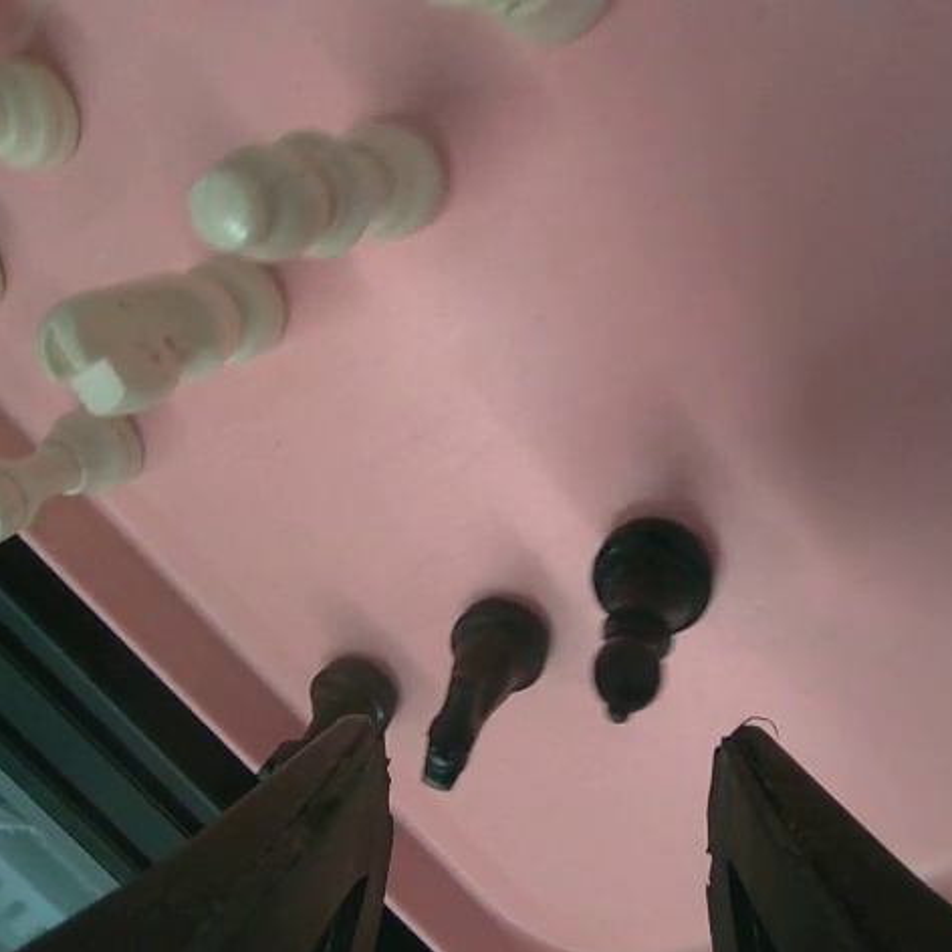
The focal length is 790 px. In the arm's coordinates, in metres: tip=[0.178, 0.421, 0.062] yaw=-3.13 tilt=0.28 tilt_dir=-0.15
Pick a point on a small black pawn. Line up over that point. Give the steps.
Small black pawn: pixel (652, 573)
Spot straight below the gripper: (580, 704)
Offset right in the picture: about 0.005 m
Offset up in the picture: about 0.010 m
Picture right, in the arm's axes = (cos(yaw), sin(yaw)) = (cos(-3.13), sin(-3.13)) = (-1.000, -0.012)
Picture up, in the arm's axes = (-sin(yaw), cos(yaw)) = (0.012, -1.000)
Move = offset right * picture right + offset up * picture up = 0.005 * (-1.000, -0.012) + 0.010 * (0.012, -1.000) = (-0.005, -0.010) m
Goal = tip + move = (0.178, 0.421) + (-0.005, -0.010) = (0.173, 0.411) m
Distance to move = sqrt((-0.005)^2 + (-0.010)^2) = 0.011 m
Already lined up (within 0.02 m)? 0.011 < 0.02, so yes
